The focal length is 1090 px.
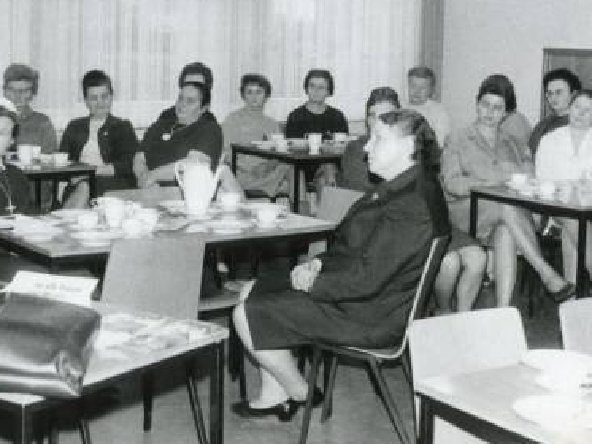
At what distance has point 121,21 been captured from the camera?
25.5 feet

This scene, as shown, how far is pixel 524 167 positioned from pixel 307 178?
1.87 meters

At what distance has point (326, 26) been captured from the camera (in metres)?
9.07

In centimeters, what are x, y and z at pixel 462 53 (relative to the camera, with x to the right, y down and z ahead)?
(144, -146, 955)

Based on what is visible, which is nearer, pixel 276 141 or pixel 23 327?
pixel 23 327

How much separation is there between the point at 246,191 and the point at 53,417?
3718 millimetres

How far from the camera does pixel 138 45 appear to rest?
7894mm

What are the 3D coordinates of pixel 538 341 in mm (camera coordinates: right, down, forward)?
(1152, 570, 5264)

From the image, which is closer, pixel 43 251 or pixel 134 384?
pixel 43 251

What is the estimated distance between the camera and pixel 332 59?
9.16 metres

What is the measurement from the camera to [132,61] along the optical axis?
25.8ft

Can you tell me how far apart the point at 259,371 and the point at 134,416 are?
0.74 metres

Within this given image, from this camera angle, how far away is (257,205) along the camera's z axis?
455 cm

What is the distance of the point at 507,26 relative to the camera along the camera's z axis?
357 inches

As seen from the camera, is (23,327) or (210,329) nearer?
(23,327)

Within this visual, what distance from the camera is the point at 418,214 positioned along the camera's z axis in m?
3.65

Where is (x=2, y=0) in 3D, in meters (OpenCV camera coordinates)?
(-1.95, -1.47, 7.14)

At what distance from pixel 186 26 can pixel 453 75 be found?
2.65m

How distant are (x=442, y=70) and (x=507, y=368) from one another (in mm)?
7599

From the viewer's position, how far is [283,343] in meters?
3.72

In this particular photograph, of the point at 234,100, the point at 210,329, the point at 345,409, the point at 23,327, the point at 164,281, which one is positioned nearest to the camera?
the point at 23,327

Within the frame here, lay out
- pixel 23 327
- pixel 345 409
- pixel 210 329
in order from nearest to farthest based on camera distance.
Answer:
pixel 23 327 < pixel 210 329 < pixel 345 409

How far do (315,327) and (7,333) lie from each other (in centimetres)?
166
